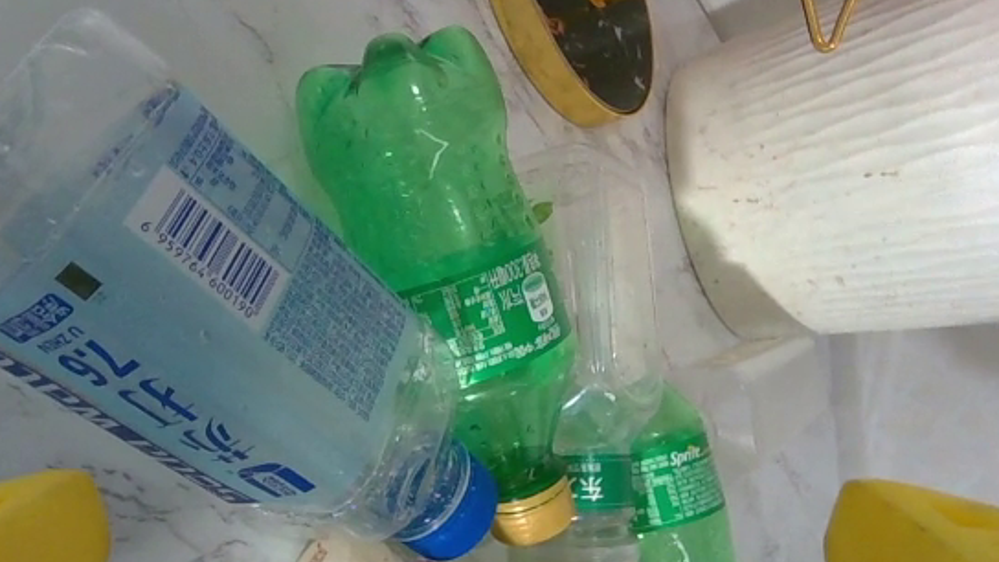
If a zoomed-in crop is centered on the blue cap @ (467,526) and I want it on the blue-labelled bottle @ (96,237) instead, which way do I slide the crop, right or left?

left

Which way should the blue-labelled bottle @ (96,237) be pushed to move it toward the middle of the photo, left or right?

right

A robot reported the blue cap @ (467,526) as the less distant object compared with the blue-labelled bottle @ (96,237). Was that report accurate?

no

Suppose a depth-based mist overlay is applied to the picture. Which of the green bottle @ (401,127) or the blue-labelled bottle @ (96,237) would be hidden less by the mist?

the blue-labelled bottle

